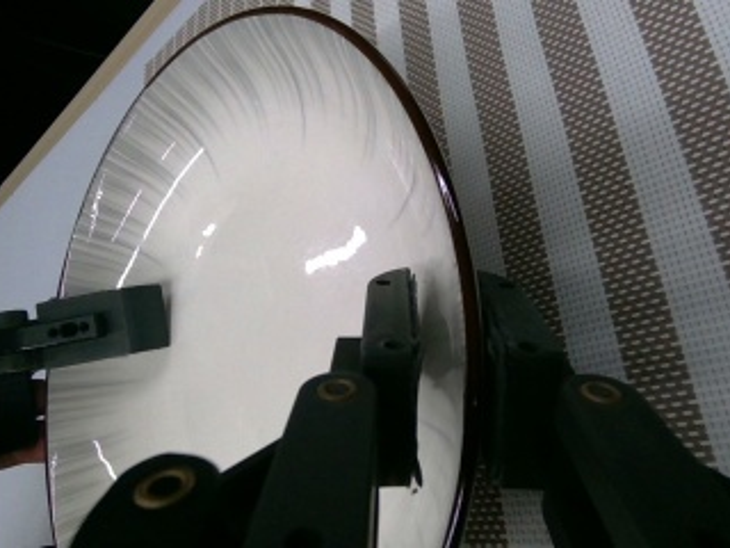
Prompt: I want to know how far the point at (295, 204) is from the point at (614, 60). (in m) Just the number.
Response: 0.095

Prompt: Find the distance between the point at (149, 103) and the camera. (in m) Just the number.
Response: 0.175

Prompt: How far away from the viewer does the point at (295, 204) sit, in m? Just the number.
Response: 0.154

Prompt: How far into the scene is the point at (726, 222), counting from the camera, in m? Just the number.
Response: 0.096

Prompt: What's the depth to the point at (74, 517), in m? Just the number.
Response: 0.177

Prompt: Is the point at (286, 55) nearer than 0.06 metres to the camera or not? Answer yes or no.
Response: No

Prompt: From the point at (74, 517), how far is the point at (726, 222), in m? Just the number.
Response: 0.215

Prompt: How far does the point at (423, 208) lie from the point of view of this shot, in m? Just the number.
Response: 0.101

